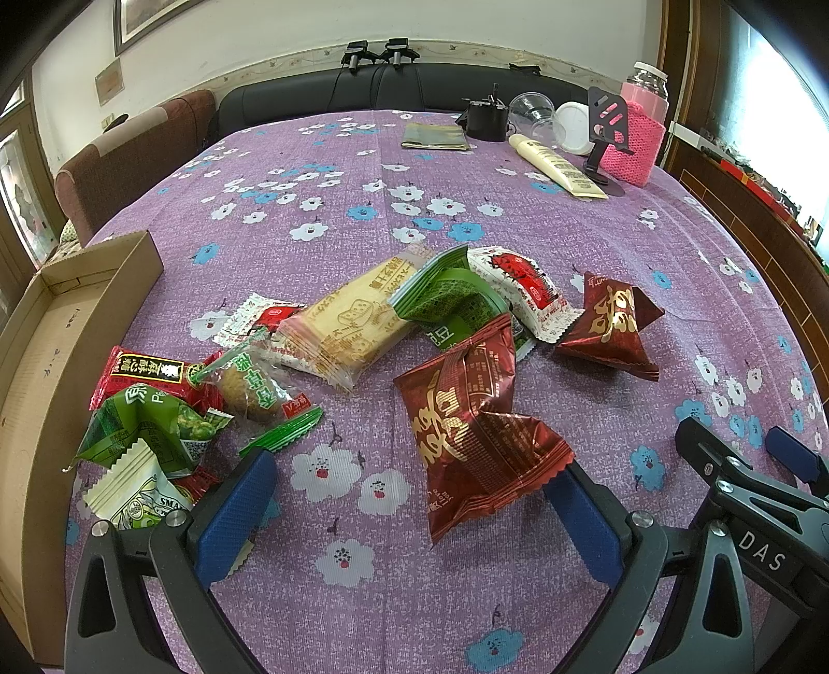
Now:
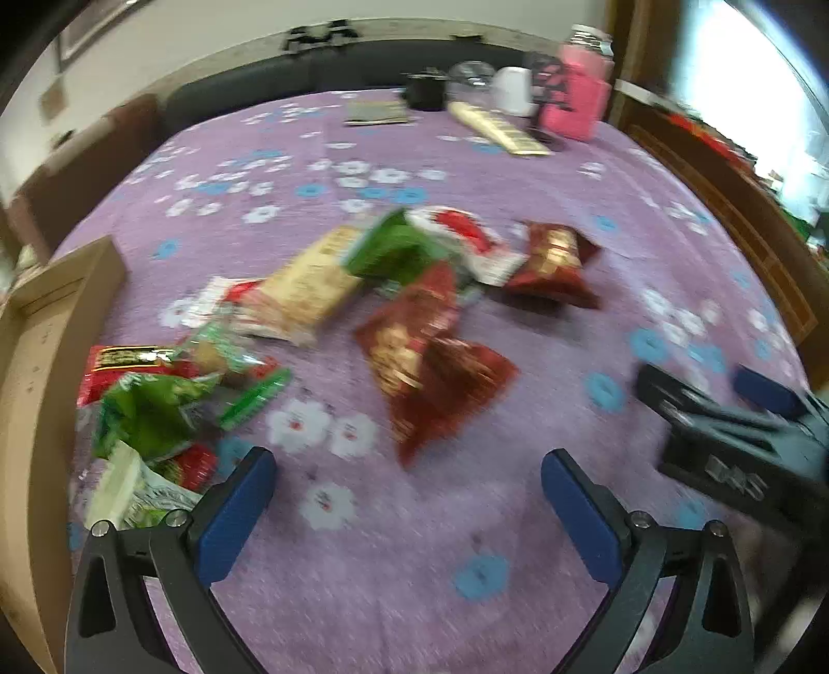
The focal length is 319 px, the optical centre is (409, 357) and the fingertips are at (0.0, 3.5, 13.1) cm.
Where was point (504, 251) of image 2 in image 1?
[562, 304]
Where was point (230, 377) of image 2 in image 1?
[255, 412]
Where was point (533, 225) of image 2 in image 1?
[591, 277]
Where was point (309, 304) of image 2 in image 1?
[351, 344]
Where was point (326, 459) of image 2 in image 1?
[349, 513]
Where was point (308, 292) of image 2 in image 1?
[351, 330]
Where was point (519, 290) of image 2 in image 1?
[577, 352]
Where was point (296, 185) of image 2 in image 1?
[347, 204]
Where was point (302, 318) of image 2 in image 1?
[341, 358]
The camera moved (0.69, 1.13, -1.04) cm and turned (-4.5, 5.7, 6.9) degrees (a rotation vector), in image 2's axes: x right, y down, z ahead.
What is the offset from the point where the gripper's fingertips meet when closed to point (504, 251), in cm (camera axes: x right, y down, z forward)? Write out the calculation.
Same point in image 1: (562, 304)
Lens distortion: too large to triangulate
Depth by eye ≈ 16.7 cm
Right of the camera ≈ 5.4 cm
Down from the camera ≈ -6.0 cm
From the fingertips = (right, down, depth) - fingertips = (5.4, -6.0, 16.7) - (0.0, 3.5, 13.1) = (5.4, -9.5, 3.6) cm
Between the fingers? no
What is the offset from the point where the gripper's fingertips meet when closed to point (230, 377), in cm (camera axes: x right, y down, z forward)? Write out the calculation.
Same point in image 1: (255, 412)
Lens distortion: too large to triangulate
Depth by eye ≈ 11.6 cm
Right of the camera ≈ -7.4 cm
Down from the camera ≈ 0.8 cm
From the fingertips = (right, down, depth) - fingertips = (-7.4, 0.8, 11.6) - (0.0, 3.5, 13.1) = (-7.4, -2.7, -1.5) cm
Between the fingers? no
